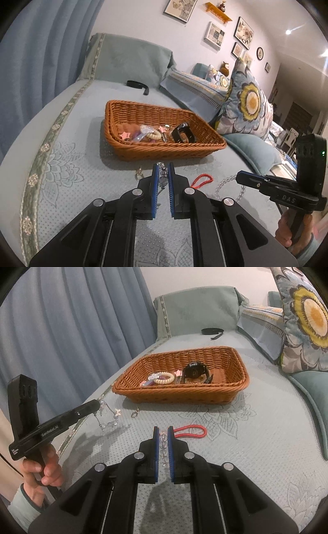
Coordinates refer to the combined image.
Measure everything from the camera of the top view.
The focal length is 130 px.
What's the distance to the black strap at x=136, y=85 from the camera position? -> ~93.7cm
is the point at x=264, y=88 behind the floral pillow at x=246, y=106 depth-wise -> yes
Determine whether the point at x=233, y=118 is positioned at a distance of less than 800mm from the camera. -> yes
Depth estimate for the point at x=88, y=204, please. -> ~13.4cm
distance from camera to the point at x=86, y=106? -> ~37.8cm
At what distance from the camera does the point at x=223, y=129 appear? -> ~51.9cm
